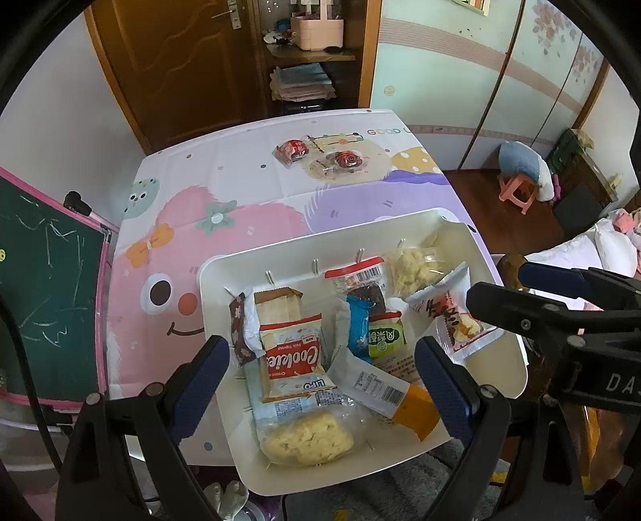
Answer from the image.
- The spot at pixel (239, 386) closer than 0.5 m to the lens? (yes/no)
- Yes.
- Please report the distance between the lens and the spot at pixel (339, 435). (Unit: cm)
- 20.6 cm.
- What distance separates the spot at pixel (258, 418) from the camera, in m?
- 0.234 m.
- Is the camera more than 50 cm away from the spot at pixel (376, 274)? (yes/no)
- No.
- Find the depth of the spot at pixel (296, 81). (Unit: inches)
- 37.4 in.
